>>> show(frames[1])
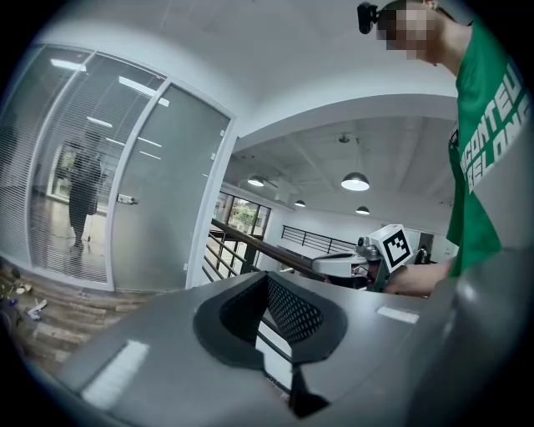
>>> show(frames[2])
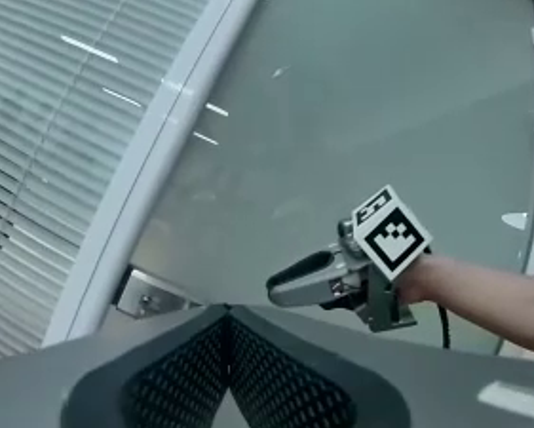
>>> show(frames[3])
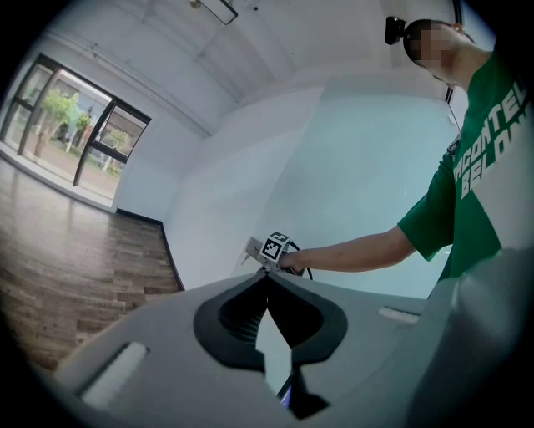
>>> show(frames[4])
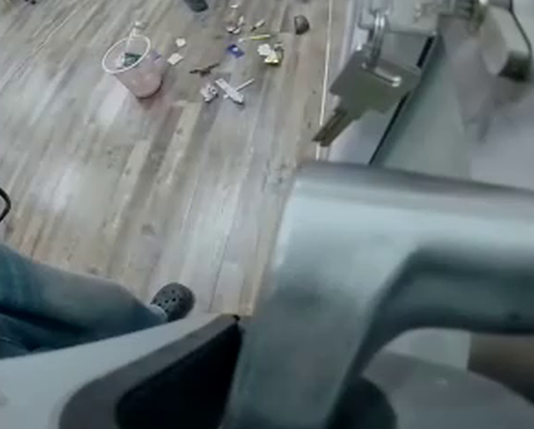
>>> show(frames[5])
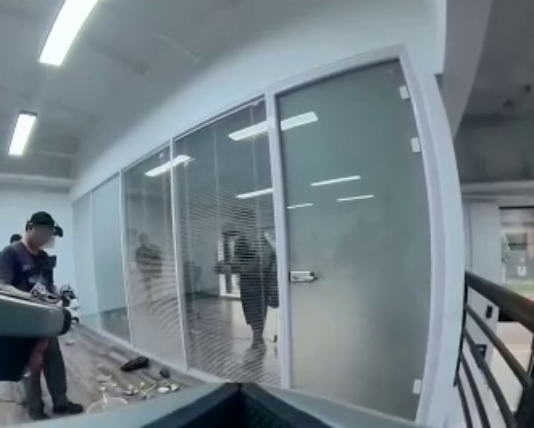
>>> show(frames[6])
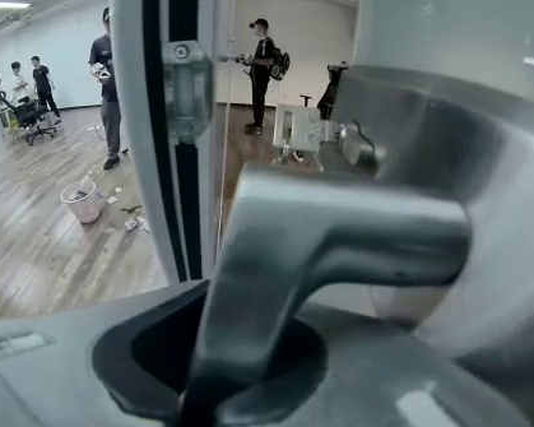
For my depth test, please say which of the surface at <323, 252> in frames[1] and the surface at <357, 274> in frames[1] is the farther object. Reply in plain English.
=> The surface at <323, 252> in frames[1] is deeper.
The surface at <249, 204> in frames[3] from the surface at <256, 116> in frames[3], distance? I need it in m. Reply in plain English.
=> I get 1.26 m.
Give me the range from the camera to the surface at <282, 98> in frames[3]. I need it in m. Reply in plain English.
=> Approximately 1.25 m.
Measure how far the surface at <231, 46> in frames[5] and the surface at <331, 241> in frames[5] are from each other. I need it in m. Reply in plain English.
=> It comes to 1.90 m.
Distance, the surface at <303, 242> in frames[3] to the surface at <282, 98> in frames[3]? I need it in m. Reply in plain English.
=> Looks like 1.70 m.
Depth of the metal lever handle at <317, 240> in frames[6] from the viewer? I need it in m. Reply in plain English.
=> Roughly 0.06 m.
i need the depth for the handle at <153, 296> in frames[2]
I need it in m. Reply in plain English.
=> Close to 0.43 m.
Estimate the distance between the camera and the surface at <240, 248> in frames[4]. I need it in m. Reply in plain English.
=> The depth is 1.08 m.
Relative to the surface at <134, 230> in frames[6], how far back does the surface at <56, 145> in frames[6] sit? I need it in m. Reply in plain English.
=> The gap is 0.51 m.
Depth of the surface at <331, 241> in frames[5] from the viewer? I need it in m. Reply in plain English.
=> Maybe 1.50 m.
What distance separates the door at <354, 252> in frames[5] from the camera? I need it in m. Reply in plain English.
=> It's 1.42 m away.
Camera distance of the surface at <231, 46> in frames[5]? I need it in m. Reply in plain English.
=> Around 2.04 m.
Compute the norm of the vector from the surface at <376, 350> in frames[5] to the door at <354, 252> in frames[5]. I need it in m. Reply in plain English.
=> Roughly 0.62 m.
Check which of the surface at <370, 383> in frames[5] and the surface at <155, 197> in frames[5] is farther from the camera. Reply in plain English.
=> The surface at <155, 197> in frames[5] is more distant.
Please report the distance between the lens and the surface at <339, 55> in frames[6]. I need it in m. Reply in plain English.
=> Depth: 3.44 m.
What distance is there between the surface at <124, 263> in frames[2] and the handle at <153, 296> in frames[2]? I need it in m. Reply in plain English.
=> Somewhere around 0.07 m.
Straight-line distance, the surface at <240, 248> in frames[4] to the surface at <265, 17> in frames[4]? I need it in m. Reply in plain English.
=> About 1.39 m apart.
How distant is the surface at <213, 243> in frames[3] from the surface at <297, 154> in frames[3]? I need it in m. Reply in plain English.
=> Somewhere around 0.96 m.
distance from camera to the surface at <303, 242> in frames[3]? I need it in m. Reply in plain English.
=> Roughly 0.62 m.
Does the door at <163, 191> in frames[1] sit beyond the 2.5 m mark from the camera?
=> No
